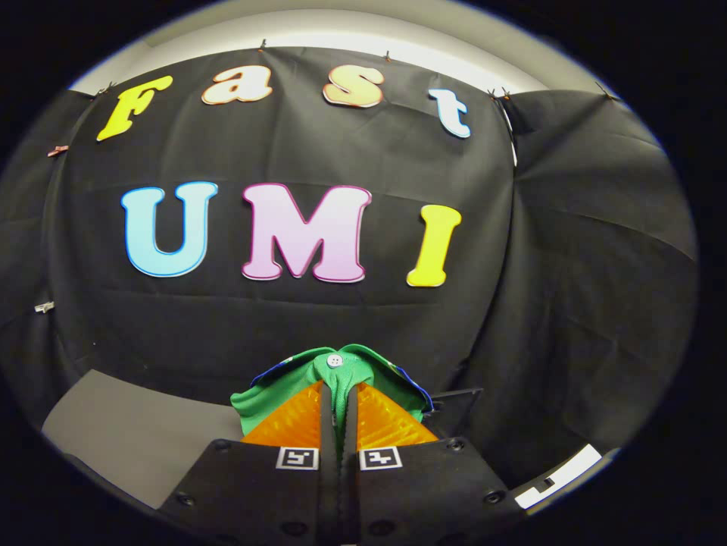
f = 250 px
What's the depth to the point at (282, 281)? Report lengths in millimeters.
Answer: 692
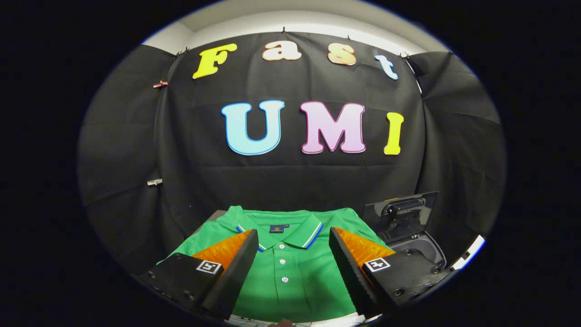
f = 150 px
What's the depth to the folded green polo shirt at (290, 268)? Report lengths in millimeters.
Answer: 177
